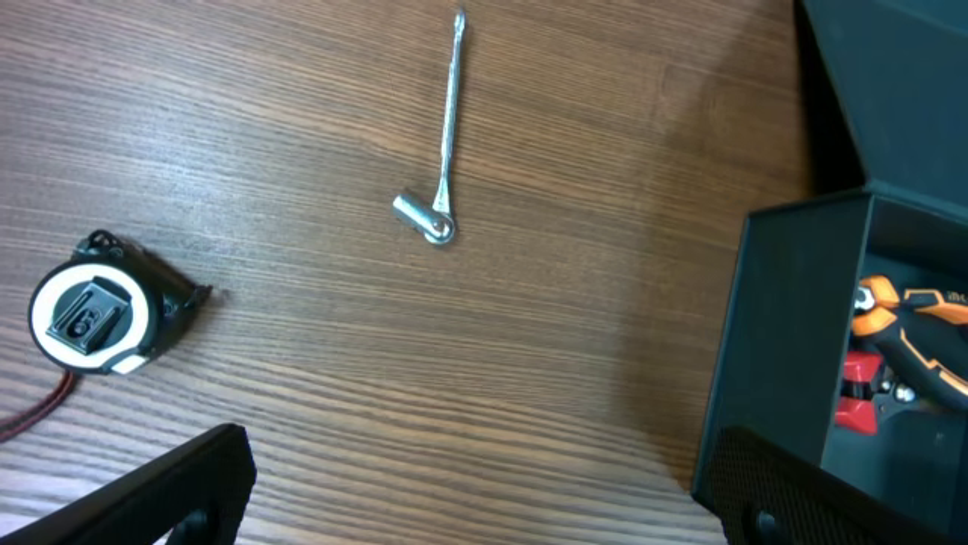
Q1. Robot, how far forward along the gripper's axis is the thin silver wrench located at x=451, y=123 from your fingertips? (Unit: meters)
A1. 0.208

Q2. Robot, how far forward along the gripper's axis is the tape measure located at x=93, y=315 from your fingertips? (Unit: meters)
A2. 0.110

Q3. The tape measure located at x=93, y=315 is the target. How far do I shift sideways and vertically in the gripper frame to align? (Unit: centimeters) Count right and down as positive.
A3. -17.0, 3.7

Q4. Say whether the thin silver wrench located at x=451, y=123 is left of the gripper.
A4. yes

